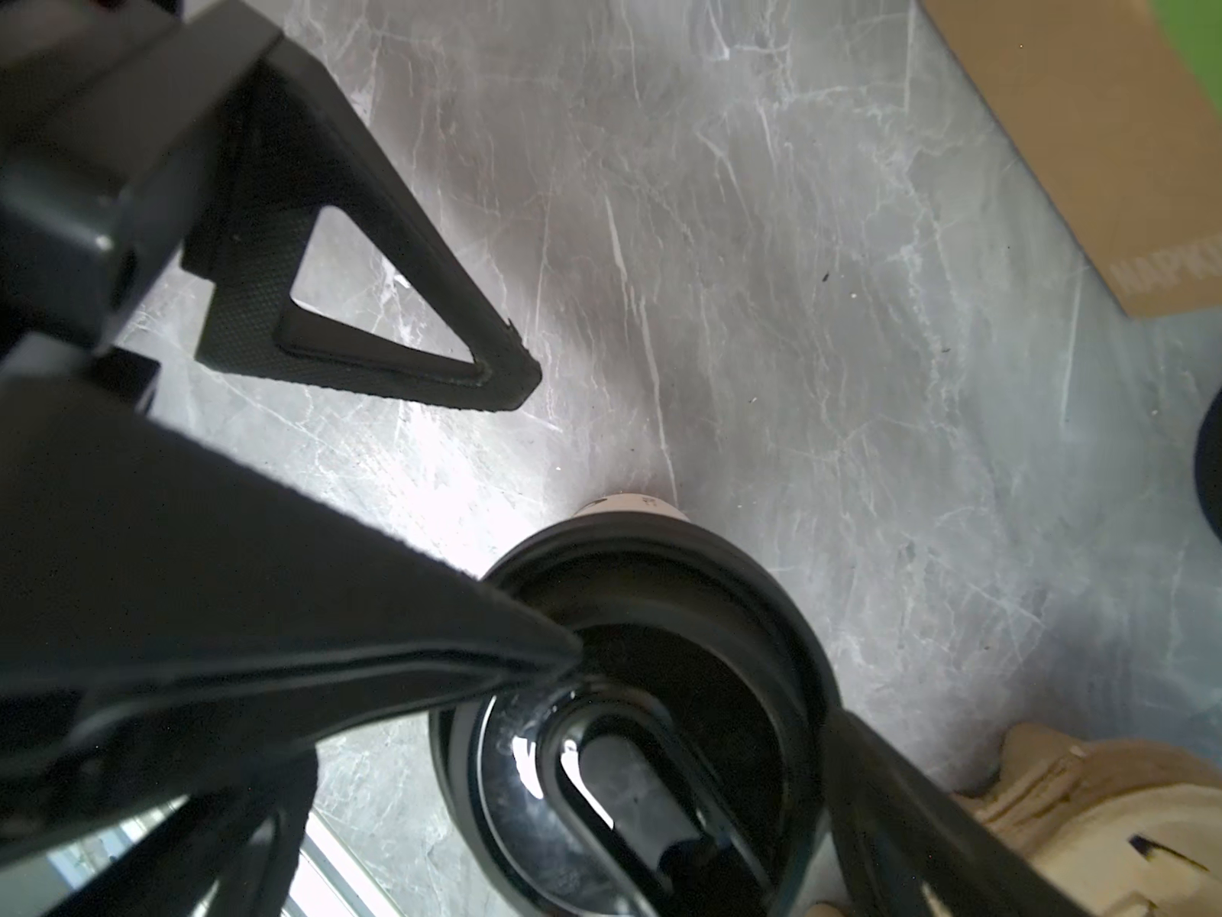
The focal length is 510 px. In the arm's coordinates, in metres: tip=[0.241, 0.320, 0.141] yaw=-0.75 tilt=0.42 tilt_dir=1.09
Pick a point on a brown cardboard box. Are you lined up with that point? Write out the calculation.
Brown cardboard box: at (1161, 256)
Where the gripper would land: (571, 741)
Error right in the picture ≈ 0.178 m
Error up in the picture ≈ 0.104 m
Picture right, in the arm's axes = (cos(yaw), sin(yaw)) = (cos(-0.75), sin(-0.75)) = (0.732, -0.682)
Picture up, in the arm's axes = (-sin(yaw), cos(yaw)) = (0.682, 0.732)
Move = error right × picture right + error up × picture up = 0.178 × (0.732, -0.682) + 0.104 × (0.682, 0.732) = (0.201, -0.045) m
Target = tip + move = (0.241, 0.320) + (0.201, -0.045) = (0.442, 0.275) m
Length of the move = √(0.201² + (-0.045)²) = 0.206 m
Lined up (within 0.02 m)? 0.206 ≥ 0.02, so no
